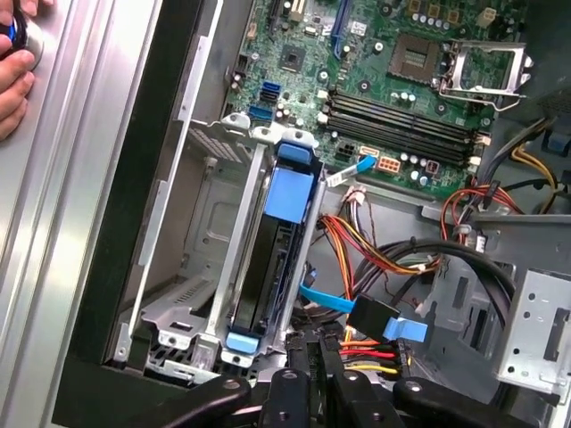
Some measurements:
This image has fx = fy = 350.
depth of the point at (565, 111)
30.3 centimetres
I want to know how far the metal cage located at (192, 268) is from the disk located at (268, 277).
17.4 centimetres
Compared with the disk located at (268, 277), is the point at (538, 58) closer to the camera? True or false?
false
Please give distance of the point at (565, 111) from the point at (127, 333).
37.9 centimetres
I need to know which of the metal cage located at (192, 268) and the point at (127, 333) is farther from the camera.
the metal cage located at (192, 268)
Determine whether the point at (422, 355) or the point at (561, 325) is closer to the camera.
the point at (561, 325)
